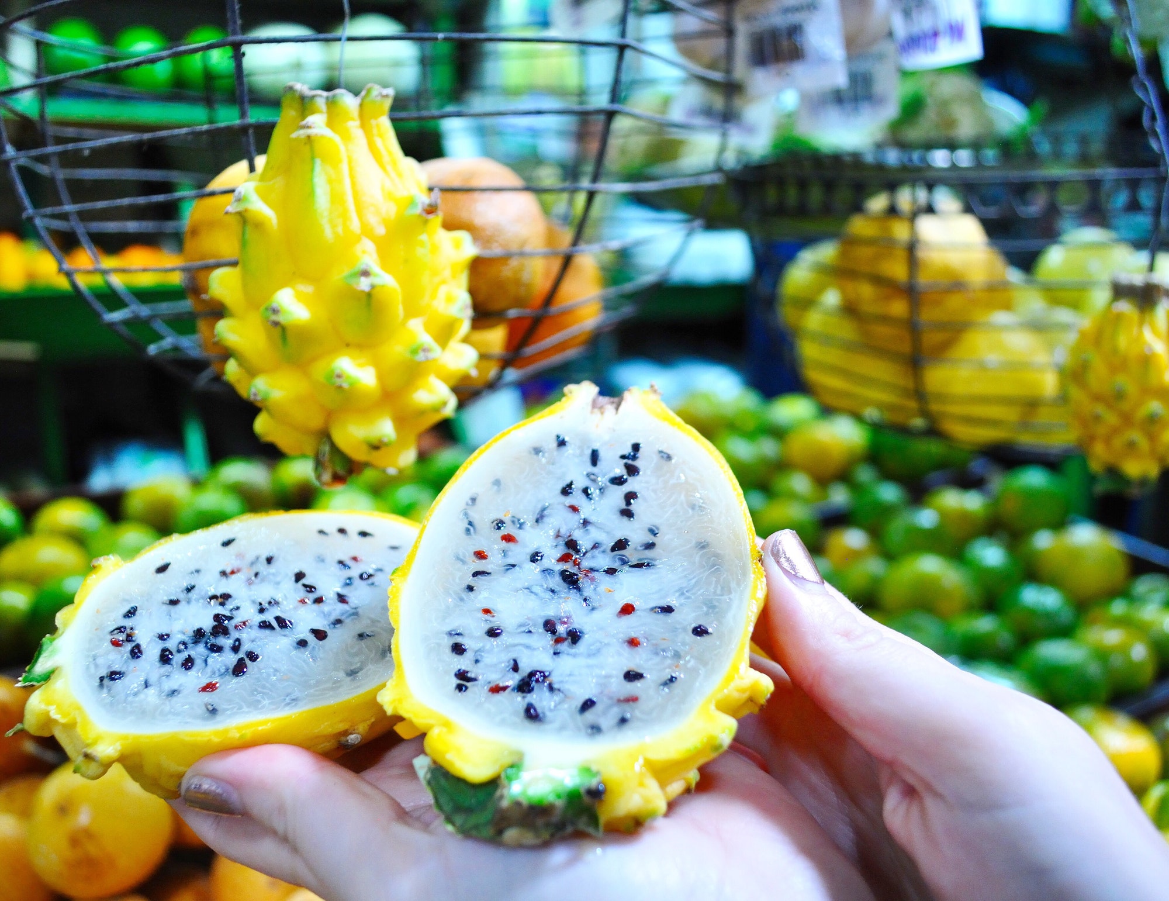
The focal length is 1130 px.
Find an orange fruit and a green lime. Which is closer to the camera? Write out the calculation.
Orange fruit: pixel (493, 228), depth ≈ 44.2 cm
Green lime: pixel (927, 586), depth ≈ 71.0 cm
Compare the depths: 44.2 < 71.0
Answer: orange fruit
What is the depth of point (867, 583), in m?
0.74
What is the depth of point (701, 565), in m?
0.38
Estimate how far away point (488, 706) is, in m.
0.34
